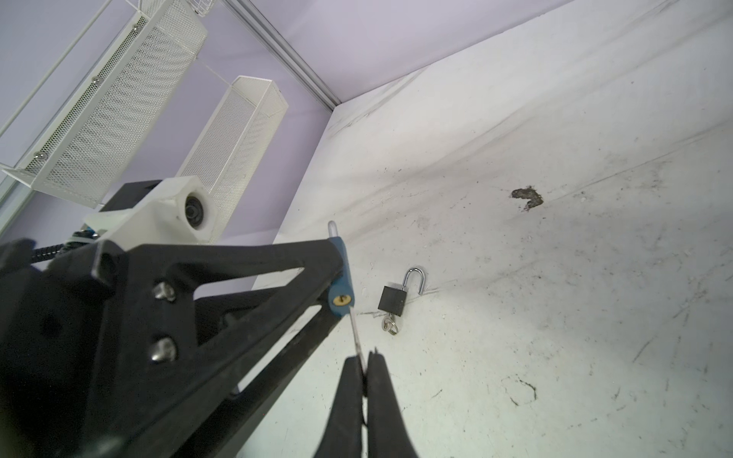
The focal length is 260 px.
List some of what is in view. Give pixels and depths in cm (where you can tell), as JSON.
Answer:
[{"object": "black padlock", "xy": [392, 298], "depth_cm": 31.5}, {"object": "brass keyhole", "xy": [342, 298], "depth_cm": 11.4}, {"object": "key", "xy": [356, 336]}]

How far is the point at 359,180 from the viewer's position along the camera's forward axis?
489 mm

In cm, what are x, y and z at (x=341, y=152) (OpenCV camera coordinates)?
(-4.8, -14.8, 58.8)

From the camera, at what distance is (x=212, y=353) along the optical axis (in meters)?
0.08

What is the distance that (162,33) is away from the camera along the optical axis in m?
0.39

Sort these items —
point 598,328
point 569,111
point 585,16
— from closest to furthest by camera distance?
1. point 598,328
2. point 569,111
3. point 585,16

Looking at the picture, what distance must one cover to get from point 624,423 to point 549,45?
37.7 cm

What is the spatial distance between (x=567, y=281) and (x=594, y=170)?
0.10 meters

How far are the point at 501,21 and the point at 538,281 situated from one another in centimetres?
39.6

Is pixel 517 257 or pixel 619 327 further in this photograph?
pixel 517 257

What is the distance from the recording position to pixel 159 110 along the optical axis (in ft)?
1.39

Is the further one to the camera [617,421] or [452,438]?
[452,438]

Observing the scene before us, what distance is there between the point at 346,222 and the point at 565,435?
14.03 inches

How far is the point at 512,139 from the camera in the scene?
308mm

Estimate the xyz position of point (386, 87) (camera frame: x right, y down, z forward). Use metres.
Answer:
(0.054, -0.281, 0.575)

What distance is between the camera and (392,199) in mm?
404

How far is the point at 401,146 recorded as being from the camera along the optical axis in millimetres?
448

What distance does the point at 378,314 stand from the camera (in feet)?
1.08
